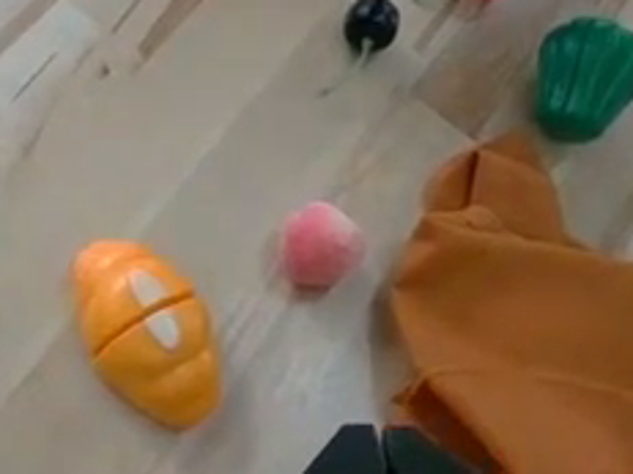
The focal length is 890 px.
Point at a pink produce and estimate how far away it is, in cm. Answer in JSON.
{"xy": [321, 237], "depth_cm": 33.9}
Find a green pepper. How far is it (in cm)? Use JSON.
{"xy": [590, 50], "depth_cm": 39.4}
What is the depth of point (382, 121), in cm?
39.4
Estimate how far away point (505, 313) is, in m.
0.367
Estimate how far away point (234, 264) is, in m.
0.353
